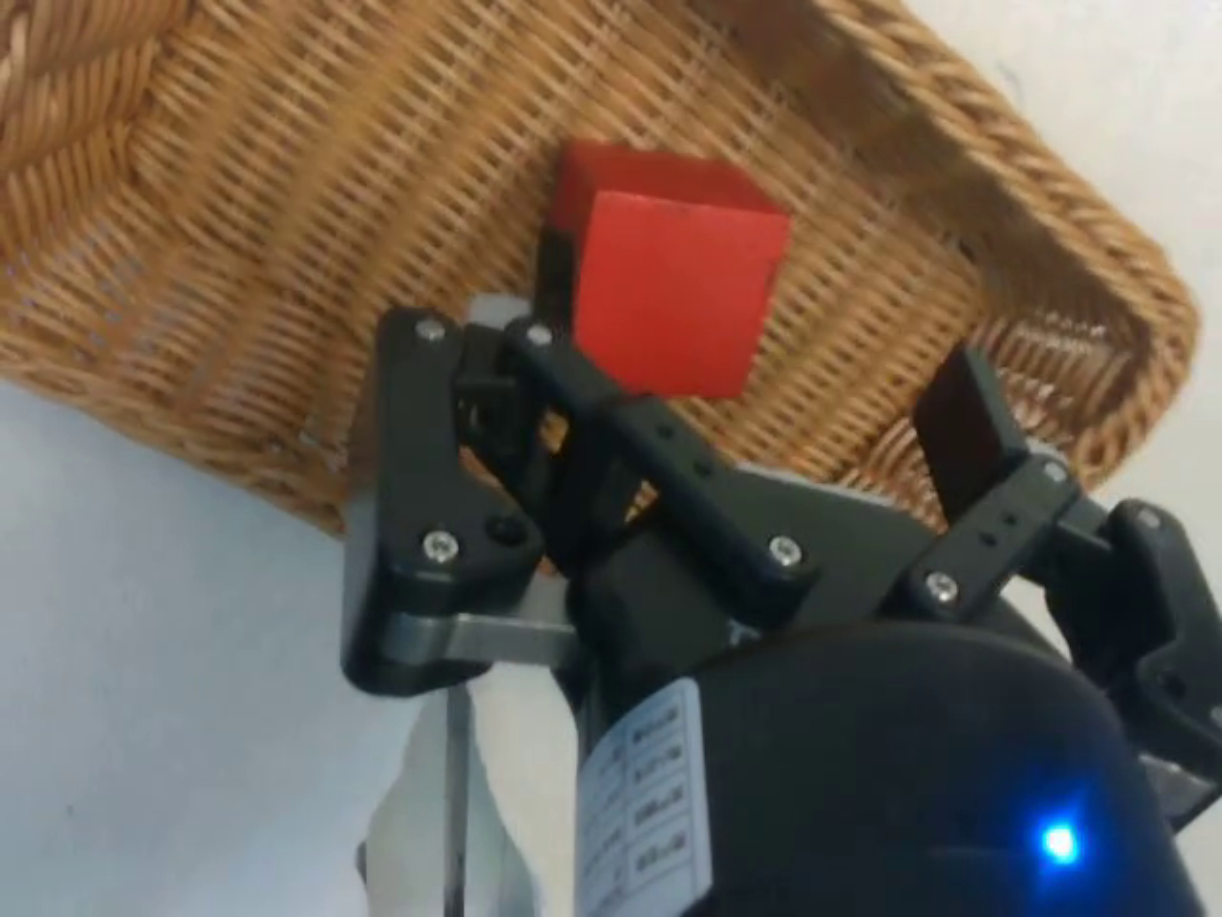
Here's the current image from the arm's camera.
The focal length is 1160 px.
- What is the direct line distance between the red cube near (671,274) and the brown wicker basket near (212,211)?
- roughly 12.4 centimeters
